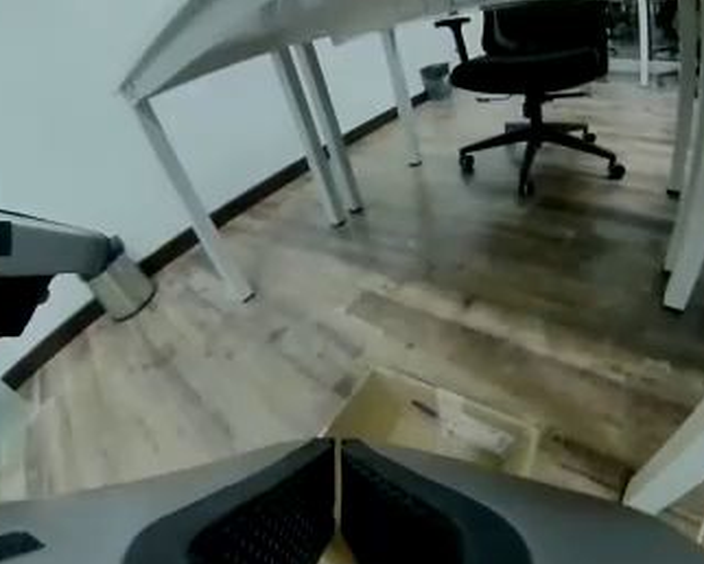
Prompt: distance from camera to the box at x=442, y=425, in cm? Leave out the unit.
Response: 54.7

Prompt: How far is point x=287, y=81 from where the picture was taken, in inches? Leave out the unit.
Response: 38.8

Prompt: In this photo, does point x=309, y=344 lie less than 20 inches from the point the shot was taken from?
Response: Nope

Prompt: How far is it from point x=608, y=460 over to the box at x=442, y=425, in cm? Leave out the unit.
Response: 30.4

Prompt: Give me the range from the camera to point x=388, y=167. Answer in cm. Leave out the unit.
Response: 168.2

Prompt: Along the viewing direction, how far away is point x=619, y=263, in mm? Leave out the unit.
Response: 759

